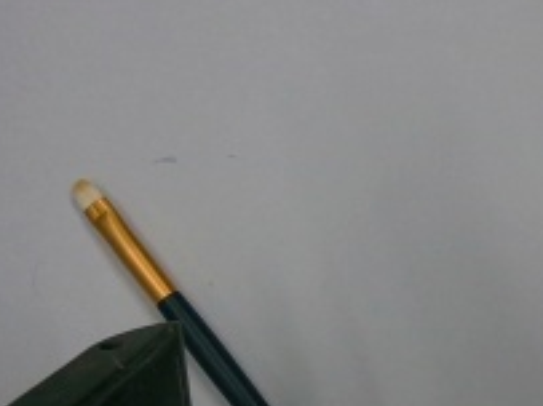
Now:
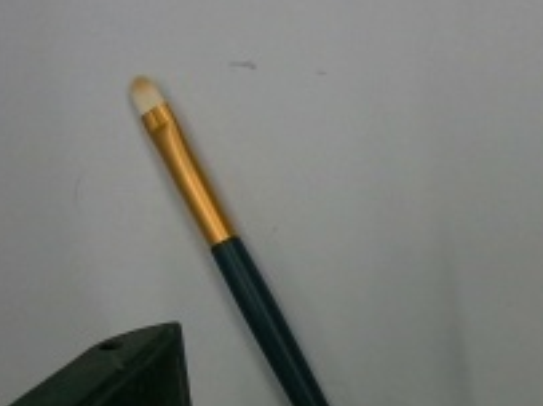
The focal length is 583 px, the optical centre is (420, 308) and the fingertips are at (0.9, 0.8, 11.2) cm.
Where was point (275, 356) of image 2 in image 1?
[225, 384]
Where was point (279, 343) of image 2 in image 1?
[228, 374]
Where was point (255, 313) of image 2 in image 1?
[202, 352]
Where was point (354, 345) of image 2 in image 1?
[301, 370]
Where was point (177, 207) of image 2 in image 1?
[123, 276]
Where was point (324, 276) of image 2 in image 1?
[261, 315]
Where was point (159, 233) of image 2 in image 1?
[108, 300]
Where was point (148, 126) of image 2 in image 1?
[90, 217]
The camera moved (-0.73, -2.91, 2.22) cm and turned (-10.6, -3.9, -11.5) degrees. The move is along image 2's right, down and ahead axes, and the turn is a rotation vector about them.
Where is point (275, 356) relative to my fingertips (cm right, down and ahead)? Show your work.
Match in image 1: (225, 384)
Lens distortion: small
Without the rotation = (225, 384) rotated by (10.6, 3.9, 11.5) degrees = (268, 240)
Shift in y = 240 - 356 = -116 px
Pixels from centre = 240 - 308 = -68 px
Depth = (focal length * move down - pixels from centre * move ahead) / shift = (583 * (-2.91) - (-68) * 2.22) / (-116) = (-1696.53 - (-150.96)) / (-116) = -1545.57 / (-116) = 13.3 cm
Right of the camera = (x - centre x) * depth / focal length = (275 - 420) * 13.3 / 583 = -3.3 cm
Down from the camera = (y - centre y) * depth / focal length = (356 - 308) * 13.3 / 583 = 1.1 cm
From the fingertips = (right, down, depth) - fingertips = (-3.3, 1.1, 13.3) - (0.9, 0.8, 11.2) = (-4.2, 0.3, 2.1) cm
Between the fingers? no
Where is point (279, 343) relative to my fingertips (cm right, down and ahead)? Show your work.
Match in image 1: (228, 374)
Lens distortion: small
Without the rotation = (228, 374) rotated by (10.6, 3.9, 11.5) degrees = (272, 231)
Shift in y = 231 - 343 = -112 px
Pixels from centre = 231 - 308 = -77 px
Depth = (focal length * move down - pixels from centre * move ahead) / shift = (583 * (-2.91) - (-77) * 2.22) / (-112) = (-1696.53 - (-170.94)) / (-112) = -1525.59 / (-112) = 13.6 cm
Right of the camera = (x - centre x) * depth / focal length = (279 - 420) * 13.6 / 583 = -3.3 cm
Down from the camera = (y - centre y) * depth / focal length = (343 - 308) * 13.6 / 583 = 0.8 cm
From the fingertips = (right, down, depth) - fingertips = (-3.3, 0.8, 13.6) - (0.9, 0.8, 11.2) = (-4.2, 0.0, 2.4) cm
Between the fingers? no
